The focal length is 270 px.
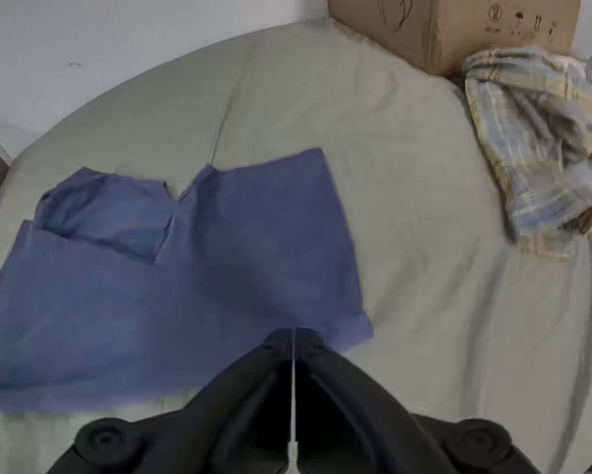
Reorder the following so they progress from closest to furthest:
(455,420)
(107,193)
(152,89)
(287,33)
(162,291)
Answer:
(455,420)
(162,291)
(107,193)
(152,89)
(287,33)

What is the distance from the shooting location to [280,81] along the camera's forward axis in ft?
1.441

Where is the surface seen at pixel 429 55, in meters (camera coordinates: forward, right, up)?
(0.381, 0.251, 0.334)

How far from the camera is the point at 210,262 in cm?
24.8

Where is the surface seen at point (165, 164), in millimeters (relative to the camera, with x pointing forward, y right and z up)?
(353, -192, 105)

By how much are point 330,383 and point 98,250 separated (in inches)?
13.09

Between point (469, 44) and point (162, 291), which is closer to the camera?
point (162, 291)

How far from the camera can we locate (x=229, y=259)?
248 millimetres

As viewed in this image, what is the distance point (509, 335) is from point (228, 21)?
3.387 ft

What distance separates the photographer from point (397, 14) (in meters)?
0.400

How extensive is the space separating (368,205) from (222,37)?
0.857 meters

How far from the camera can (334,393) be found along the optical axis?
0.069 meters

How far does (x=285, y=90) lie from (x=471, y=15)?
38.6cm

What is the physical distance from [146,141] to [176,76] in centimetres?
31.8

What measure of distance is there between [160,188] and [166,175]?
26 mm

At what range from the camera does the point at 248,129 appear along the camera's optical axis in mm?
363

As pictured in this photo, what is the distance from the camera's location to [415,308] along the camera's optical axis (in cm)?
19.7

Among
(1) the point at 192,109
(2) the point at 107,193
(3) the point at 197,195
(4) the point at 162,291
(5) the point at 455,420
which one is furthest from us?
(1) the point at 192,109

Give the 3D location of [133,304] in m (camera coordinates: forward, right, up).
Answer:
(0.234, -0.164, -0.071)

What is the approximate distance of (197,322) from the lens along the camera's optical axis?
0.217 m

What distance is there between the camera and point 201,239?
265mm

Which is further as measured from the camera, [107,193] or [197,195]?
[107,193]

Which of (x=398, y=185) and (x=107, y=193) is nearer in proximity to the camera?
(x=398, y=185)
